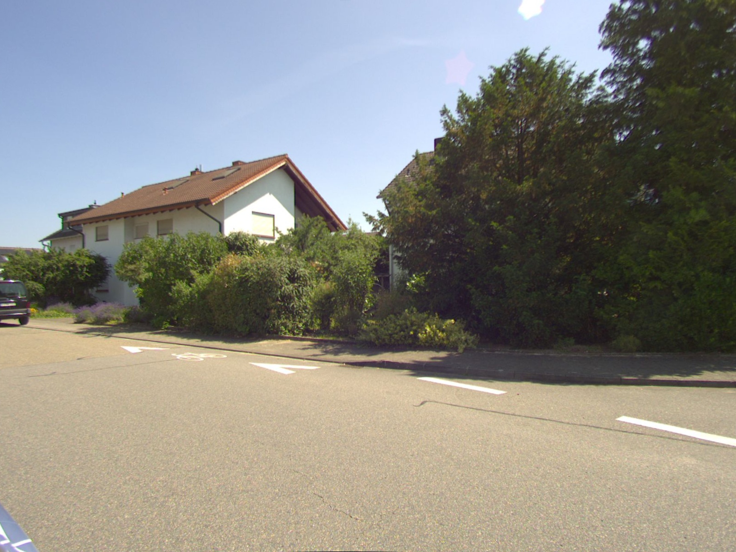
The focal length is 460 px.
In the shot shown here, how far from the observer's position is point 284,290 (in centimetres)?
1254

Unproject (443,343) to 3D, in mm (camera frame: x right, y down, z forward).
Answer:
(1615, 1417, 10000)

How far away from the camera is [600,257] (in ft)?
36.6

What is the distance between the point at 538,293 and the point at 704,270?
3498mm

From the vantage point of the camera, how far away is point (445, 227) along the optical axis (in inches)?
446

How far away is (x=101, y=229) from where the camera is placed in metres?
27.3

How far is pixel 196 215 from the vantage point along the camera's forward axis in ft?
76.7

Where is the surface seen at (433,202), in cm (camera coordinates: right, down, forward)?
(157, -173, 1122)

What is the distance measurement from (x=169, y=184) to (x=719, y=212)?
97.5 ft

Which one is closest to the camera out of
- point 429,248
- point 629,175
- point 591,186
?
point 629,175

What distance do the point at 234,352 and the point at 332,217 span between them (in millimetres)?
18790

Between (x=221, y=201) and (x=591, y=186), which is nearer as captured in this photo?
(x=591, y=186)

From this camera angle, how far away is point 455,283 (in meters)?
13.2

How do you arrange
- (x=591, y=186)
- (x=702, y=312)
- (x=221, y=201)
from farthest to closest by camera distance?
(x=221, y=201) → (x=591, y=186) → (x=702, y=312)

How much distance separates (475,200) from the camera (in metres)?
13.2

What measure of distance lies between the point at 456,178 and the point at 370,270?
12.4 ft

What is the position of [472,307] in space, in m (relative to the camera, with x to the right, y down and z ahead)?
(2.74, 0.79, 12.19)

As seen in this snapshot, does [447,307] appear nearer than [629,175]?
No

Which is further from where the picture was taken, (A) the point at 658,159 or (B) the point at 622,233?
(B) the point at 622,233

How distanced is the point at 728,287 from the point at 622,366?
2.62 metres

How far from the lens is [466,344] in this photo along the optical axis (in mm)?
9938

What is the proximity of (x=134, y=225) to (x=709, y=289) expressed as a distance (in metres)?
26.8

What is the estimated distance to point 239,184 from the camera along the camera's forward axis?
73.1 ft
